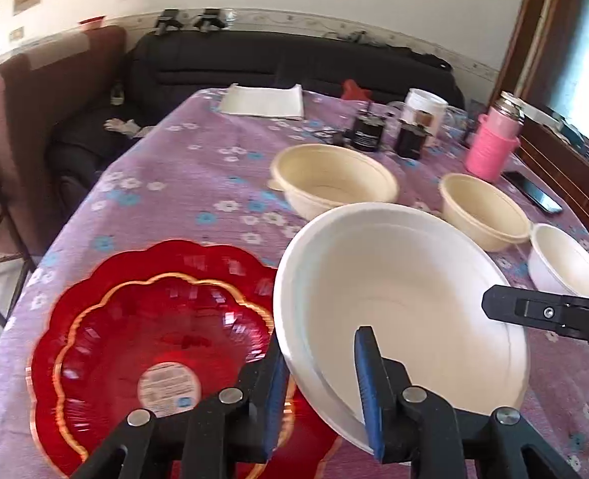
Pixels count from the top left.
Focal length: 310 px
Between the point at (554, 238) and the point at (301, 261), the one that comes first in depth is the point at (301, 261).
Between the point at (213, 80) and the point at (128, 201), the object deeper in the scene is the point at (213, 80).
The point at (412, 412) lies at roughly 0.07m from the camera.
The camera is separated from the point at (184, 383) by 0.19m.
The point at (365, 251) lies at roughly 0.16m from the camera.
